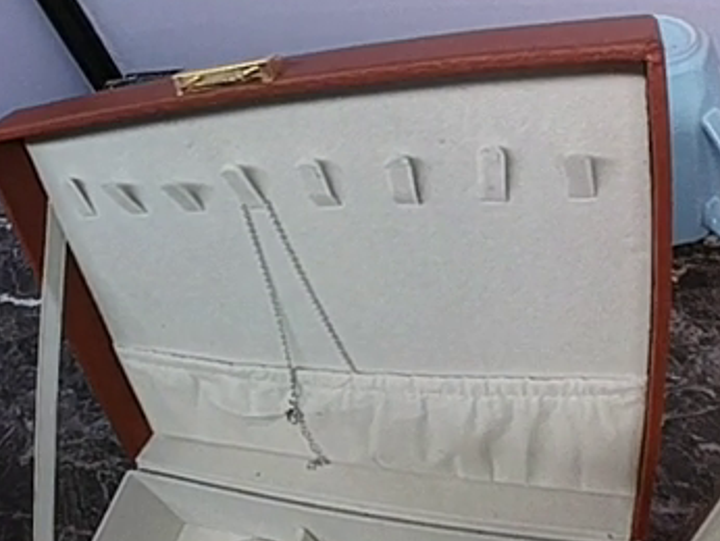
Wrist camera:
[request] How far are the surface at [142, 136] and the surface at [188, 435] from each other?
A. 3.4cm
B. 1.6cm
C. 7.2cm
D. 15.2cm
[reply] D. 15.2cm
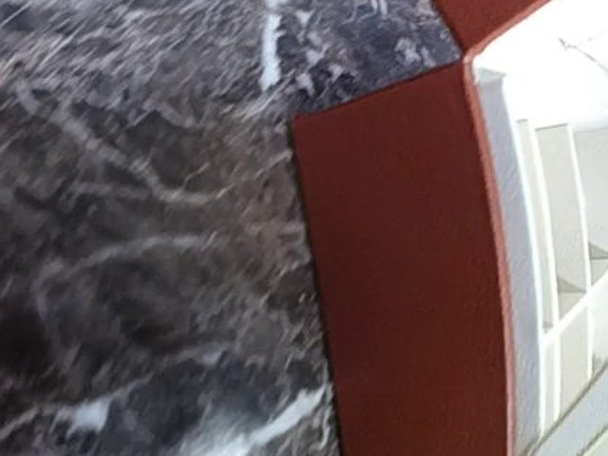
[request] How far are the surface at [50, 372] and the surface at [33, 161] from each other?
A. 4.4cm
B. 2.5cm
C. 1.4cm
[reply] A. 4.4cm
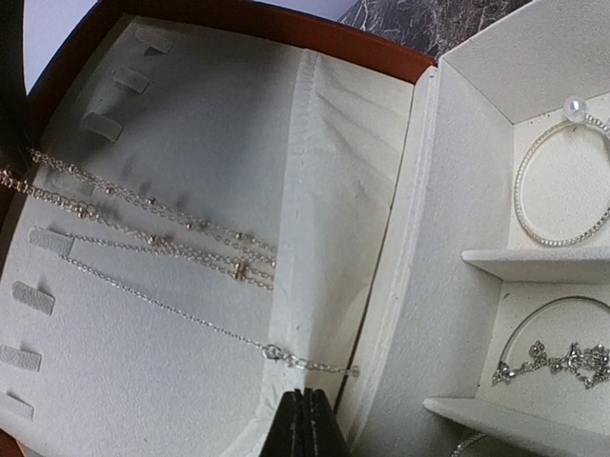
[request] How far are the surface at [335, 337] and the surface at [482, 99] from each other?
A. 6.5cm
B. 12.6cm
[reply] B. 12.6cm
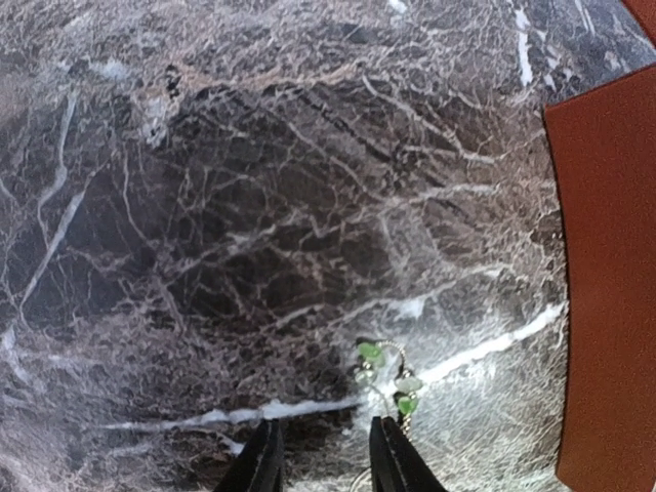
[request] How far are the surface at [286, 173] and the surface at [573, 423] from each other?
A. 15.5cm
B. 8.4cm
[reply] A. 15.5cm
